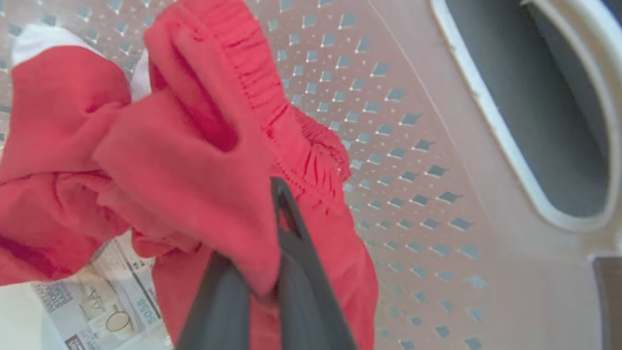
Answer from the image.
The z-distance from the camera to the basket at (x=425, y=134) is 6 inches.
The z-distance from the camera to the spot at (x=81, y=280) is 7 inches.
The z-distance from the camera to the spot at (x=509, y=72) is 13 inches.
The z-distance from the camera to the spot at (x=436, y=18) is 5 inches.
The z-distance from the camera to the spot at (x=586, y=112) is 12 inches.
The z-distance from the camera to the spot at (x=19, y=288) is 7 inches.
